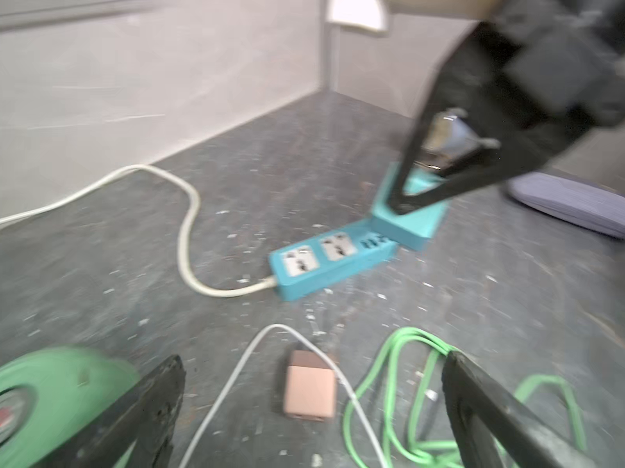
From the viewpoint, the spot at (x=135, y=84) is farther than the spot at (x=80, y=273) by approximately 119 millimeters.
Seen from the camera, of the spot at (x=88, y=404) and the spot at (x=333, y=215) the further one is the spot at (x=333, y=215).
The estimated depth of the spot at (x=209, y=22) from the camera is 496 millimeters.
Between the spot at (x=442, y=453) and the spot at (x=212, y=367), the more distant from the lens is the spot at (x=212, y=367).
